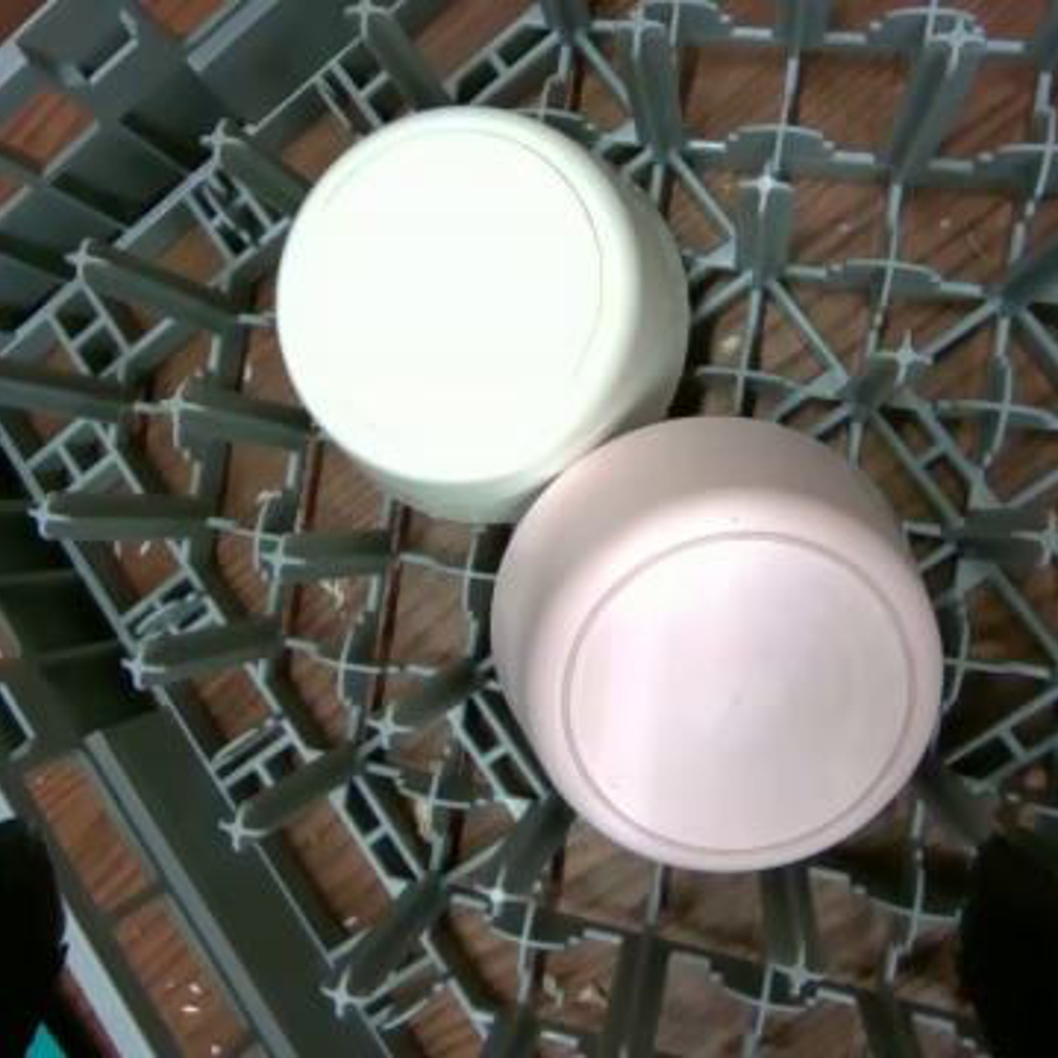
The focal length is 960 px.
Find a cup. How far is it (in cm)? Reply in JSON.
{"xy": [715, 642], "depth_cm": 21.7}
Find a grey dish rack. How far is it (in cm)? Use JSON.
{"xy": [19, 386], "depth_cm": 29.5}
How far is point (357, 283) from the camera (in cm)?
24.7
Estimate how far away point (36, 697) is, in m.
0.298
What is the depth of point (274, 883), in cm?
33.4
